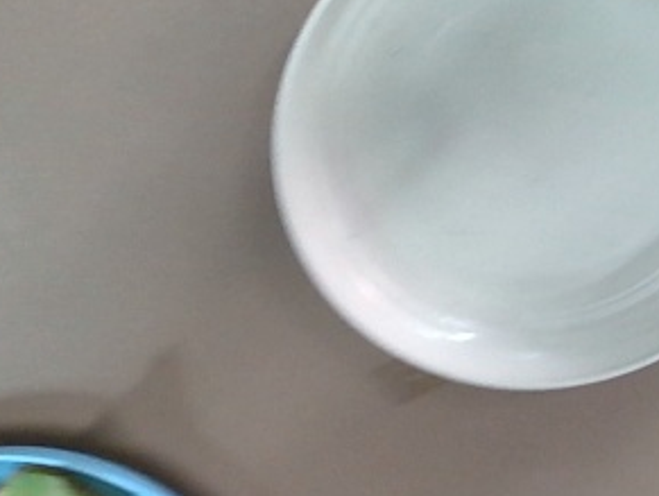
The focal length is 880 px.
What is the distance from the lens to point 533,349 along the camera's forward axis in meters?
0.367

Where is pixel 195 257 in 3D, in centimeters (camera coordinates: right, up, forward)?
(-5.5, -0.4, 38.1)

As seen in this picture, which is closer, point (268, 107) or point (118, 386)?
point (268, 107)

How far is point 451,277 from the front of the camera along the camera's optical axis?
36.3 cm

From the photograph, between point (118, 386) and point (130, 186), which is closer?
point (130, 186)

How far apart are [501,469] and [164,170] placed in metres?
0.210

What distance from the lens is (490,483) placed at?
0.421 metres

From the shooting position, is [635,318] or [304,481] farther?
[304,481]

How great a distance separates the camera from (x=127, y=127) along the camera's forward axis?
0.358 m

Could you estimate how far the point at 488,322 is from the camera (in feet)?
1.207

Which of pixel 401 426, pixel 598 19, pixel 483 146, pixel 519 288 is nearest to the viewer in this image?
pixel 598 19

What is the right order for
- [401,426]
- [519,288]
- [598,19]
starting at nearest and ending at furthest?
[598,19]
[519,288]
[401,426]

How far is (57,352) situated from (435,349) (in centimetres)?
17.3

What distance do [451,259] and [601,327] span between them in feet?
0.231

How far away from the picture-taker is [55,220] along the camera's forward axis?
38.0cm

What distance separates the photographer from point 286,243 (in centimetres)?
37.3

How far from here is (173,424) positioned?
42.4 centimetres

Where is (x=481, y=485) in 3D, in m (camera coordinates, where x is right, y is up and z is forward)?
(0.075, -0.117, 0.422)

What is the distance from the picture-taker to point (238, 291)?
386 mm

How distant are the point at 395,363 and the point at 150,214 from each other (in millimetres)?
124

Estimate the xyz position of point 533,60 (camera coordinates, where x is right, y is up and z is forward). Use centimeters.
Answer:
(7.5, 6.9, 32.0)

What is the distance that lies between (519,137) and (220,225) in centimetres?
12.8
